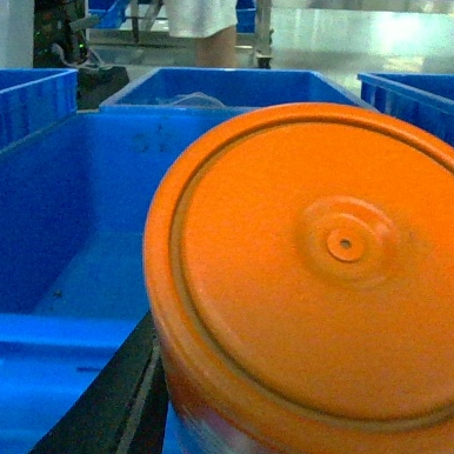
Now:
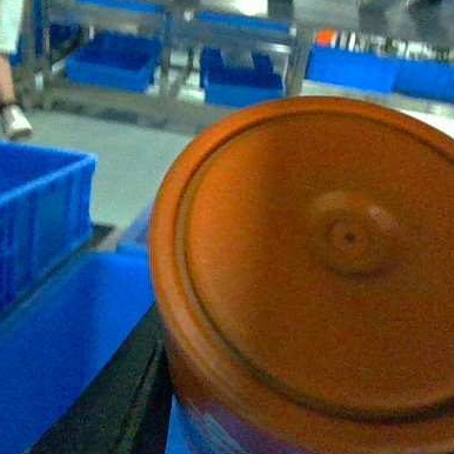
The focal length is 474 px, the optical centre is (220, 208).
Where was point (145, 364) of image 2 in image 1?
on the gripper
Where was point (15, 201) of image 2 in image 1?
[7, 95]
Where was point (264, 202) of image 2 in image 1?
moved
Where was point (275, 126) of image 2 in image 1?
moved
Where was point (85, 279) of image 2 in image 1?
[75, 128]
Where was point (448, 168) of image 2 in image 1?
on the gripper
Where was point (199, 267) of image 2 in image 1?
moved
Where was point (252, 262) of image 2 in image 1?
moved
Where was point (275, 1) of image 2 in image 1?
out of view
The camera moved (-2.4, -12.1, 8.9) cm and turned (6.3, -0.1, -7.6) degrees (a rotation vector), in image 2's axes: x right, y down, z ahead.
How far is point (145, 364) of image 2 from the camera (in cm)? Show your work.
Same point in image 1: it moves with the camera, so can't triangulate
Depth by eye ≈ 7.2 cm
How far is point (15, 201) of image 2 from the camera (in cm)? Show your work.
Same point in image 1: (7, 95)
Lens distortion: small
Without the rotation = (7, 95) rotated by (-6.3, 0.1, 7.6) degrees = (26, 123)
Disparity in y = 123 - 201 = -78 px
Pixels from centre = 123 - 208 = -85 px
Depth = (focal length × move down - pixels from centre × move ahead) / disparity = (474 × (-12.1) - (-85) × 8.9) / (-78) = (-5735.4 - (-756.5)) / (-78) = -4978.9 / (-78) = 63.8 cm
